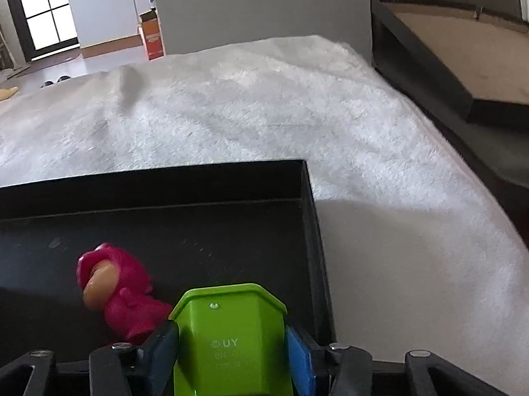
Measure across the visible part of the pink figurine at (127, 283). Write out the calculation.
Physical size: about 3.3 cm
Edges: (101, 310), (143, 267)
Size in the image = sqrt((143 - 101)^2 + (310 - 267)^2) = 60 px
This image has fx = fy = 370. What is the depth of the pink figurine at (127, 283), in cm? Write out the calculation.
Depth = focal length * physical size / size in the image = 370 * 3.3 / 60 = 20.4 cm
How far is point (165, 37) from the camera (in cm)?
132.5
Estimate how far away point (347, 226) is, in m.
0.237
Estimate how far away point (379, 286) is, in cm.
19.9
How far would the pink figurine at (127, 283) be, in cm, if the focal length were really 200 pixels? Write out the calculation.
Depth = focal length * physical size / size in the image = 200 * 3.3 / 60 = 11.0 cm
